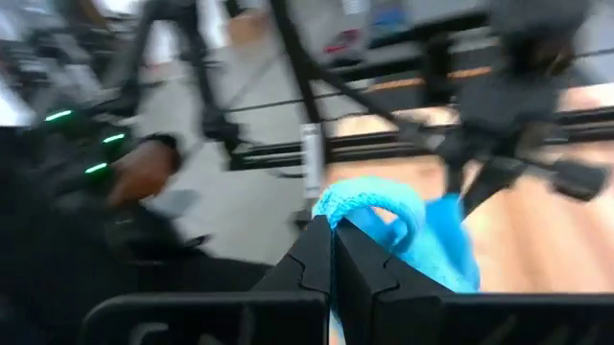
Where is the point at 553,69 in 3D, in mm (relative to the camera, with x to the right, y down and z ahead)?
(208, -88, 259)

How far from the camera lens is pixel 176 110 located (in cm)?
378.1

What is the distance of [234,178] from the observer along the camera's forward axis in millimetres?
2288

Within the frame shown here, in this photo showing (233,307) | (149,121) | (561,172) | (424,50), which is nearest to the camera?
(233,307)

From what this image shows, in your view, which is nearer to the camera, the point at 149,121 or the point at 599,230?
the point at 599,230

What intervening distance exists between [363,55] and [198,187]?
5.790 ft

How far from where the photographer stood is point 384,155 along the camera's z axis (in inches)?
25.99

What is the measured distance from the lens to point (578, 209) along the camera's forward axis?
448mm

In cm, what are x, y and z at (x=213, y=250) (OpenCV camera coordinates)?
(-52.9, 44.0, 178.4)

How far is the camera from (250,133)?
275.0 cm

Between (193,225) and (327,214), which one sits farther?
(193,225)

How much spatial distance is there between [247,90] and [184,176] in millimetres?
1369

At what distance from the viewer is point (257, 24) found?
4.574 metres

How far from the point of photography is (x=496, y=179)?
27.9cm

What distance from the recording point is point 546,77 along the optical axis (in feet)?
0.848

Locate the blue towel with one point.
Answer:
[385,216]

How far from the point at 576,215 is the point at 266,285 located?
1.811ft

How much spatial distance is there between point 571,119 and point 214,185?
209.4 centimetres
